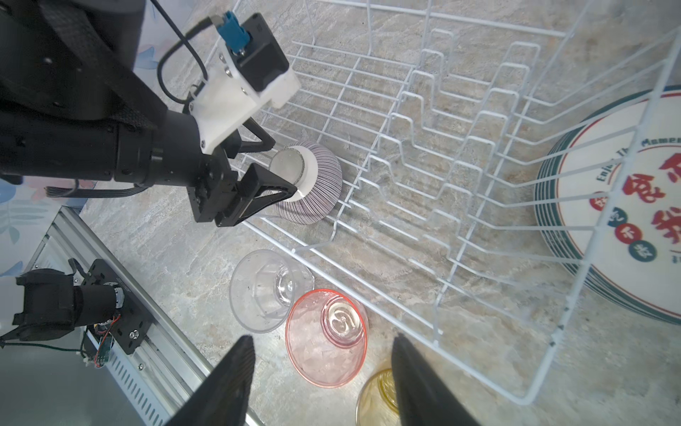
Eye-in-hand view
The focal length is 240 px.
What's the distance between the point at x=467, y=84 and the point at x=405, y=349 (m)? 0.363 m.
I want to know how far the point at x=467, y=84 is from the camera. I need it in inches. 12.8 in.
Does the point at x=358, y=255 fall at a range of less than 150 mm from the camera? No.
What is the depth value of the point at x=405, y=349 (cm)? 8.1 cm.
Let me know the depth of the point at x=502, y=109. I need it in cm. 30.4 cm.
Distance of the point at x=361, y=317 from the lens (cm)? 28.4 cm.
